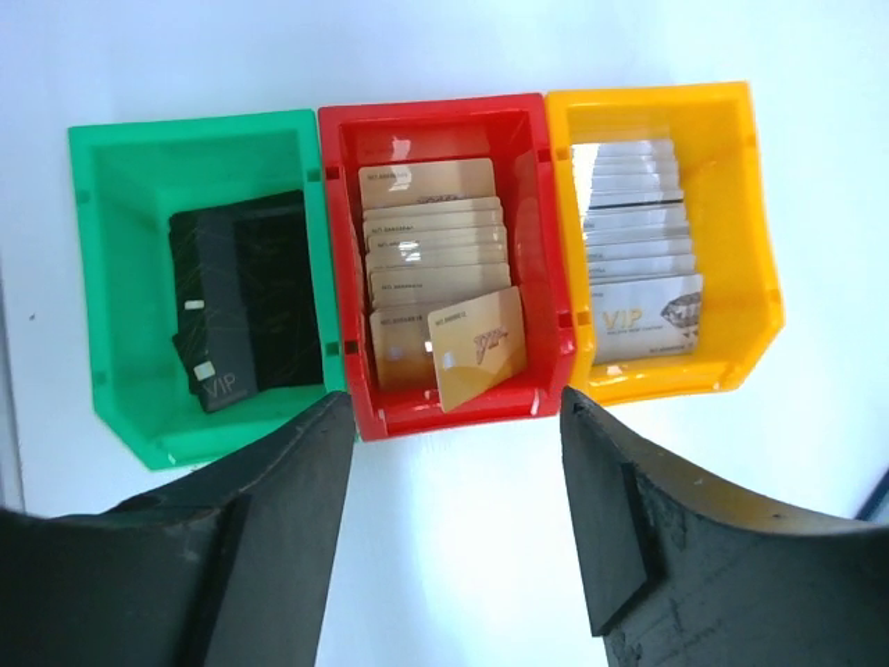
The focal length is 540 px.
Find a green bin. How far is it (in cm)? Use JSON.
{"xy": [140, 173], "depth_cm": 29.5}
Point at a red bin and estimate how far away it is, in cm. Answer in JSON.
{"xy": [502, 128], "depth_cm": 30.7}
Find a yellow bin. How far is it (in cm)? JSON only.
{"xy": [709, 124], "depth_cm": 31.8}
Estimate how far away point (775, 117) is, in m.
0.39
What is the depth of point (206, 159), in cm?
29.7
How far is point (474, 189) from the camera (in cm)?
35.1
